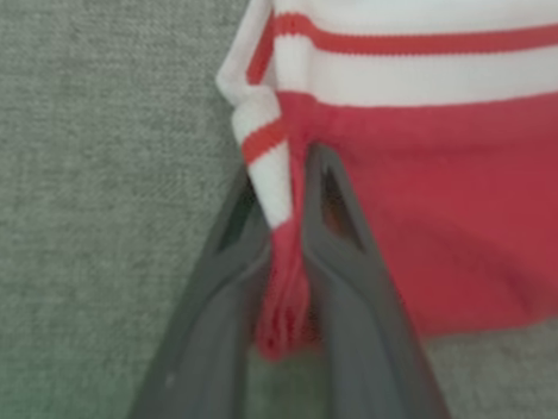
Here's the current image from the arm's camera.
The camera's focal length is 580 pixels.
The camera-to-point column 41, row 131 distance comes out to 9.9 centimeters.
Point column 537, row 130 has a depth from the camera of 10.4 centimeters.
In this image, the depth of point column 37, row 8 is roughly 10.5 centimeters.
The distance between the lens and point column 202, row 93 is 10.4 centimeters.
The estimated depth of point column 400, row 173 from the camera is 10.2 centimeters.
